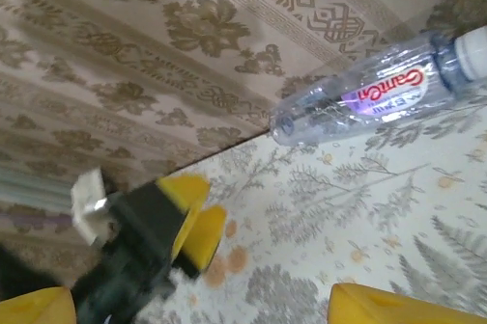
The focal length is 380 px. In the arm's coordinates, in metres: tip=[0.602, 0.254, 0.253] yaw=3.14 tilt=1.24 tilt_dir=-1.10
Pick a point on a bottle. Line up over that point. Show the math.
Bottle: pixel (373, 94)
Where the gripper would land: right of the image
Error right in the image: about -0.014 m
Error up in the image: about 0.172 m
Image right, in the arm's axes = (cos(yaw), sin(yaw)) = (cos(3.14), sin(3.14)) = (-1.000, 0.002)
Image up, in the arm's axes = (-sin(yaw), cos(yaw)) = (-0.002, -1.000)
Move = error right * image right + error up * image up = -0.014 * (-1.000, 0.002) + 0.172 * (-0.002, -1.000) = (0.014, -0.172) m
Target = tip + move = (0.602, 0.254) + (0.014, -0.172) = (0.616, 0.082) m
Distance to move = sqrt(0.014^2 + (-0.172)^2) = 0.173 m
Lined up already (within 0.02 m)? 0.173 >= 0.02, so no
